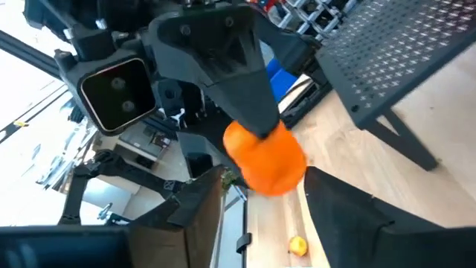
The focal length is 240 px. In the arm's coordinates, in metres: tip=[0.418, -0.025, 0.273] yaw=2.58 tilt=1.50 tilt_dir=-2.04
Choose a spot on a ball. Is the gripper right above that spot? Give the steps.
Ball: pixel (265, 158)
Going straight down, the gripper lands at: (262, 175)
Gap right in the image ≈ 0.007 m
Gap up in the image ≈ 0.002 m
Image right, in the arm's axes = (cos(yaw), sin(yaw)) = (cos(2.58), sin(2.58)) = (-0.846, 0.533)
Image up, in the arm's axes = (-sin(yaw), cos(yaw)) = (-0.533, -0.846)
Move = gap right × image right + gap up × image up = 0.007 × (-0.846, 0.533) + 0.002 × (-0.533, -0.846) = (-0.007, 0.002) m
New position = tip + move = (0.418, -0.025) + (-0.007, 0.002) = (0.411, -0.023) m
Length of the move = √((-0.007)² + 0.002²) = 0.007 m
Lined up (within 0.02 m)? 0.007 < 0.02, so yes
